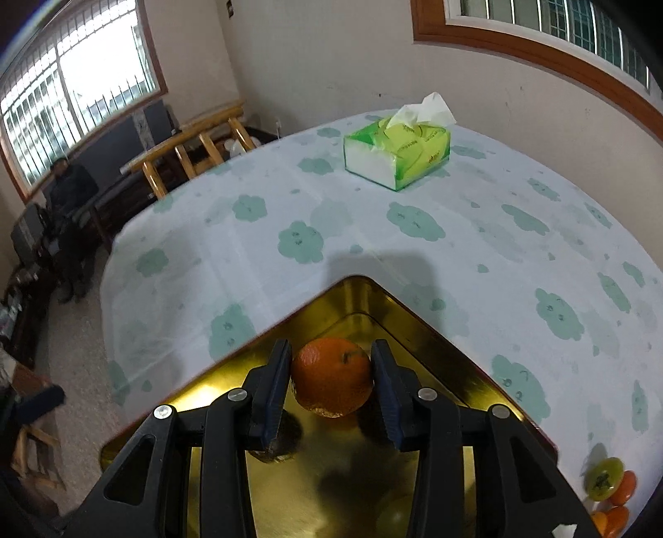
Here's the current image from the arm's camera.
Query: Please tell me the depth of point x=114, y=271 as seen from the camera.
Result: 27.4 cm
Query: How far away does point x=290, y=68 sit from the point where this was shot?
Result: 111.5 cm
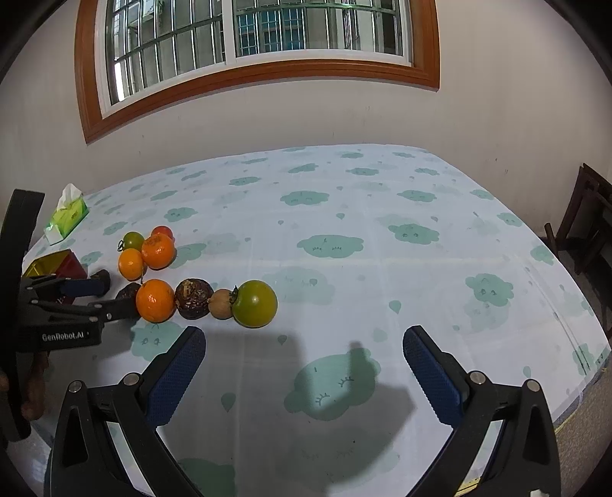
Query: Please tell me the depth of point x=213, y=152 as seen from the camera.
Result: 76.7 cm
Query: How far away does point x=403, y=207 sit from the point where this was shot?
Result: 31.8 cm
